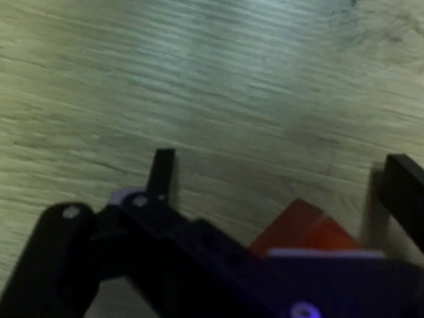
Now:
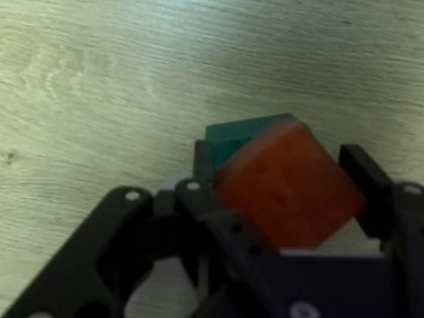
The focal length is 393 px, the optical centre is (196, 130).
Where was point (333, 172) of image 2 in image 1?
moved
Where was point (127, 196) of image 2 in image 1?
on the gripper
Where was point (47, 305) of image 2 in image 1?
on the gripper
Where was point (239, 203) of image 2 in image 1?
moved
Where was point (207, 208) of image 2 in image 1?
on the gripper
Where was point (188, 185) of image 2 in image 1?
on the gripper
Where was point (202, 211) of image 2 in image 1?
on the gripper
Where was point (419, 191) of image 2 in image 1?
on the gripper
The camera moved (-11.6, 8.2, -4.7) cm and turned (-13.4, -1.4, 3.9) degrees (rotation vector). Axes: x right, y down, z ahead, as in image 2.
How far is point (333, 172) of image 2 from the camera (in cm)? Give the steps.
Match in image 1: it moved, so can't triangulate
Depth by eye ~ 14.3 cm
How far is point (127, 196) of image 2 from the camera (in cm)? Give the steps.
Match in image 1: it moves with the camera, so can't triangulate
Depth by eye ~ 11.6 cm
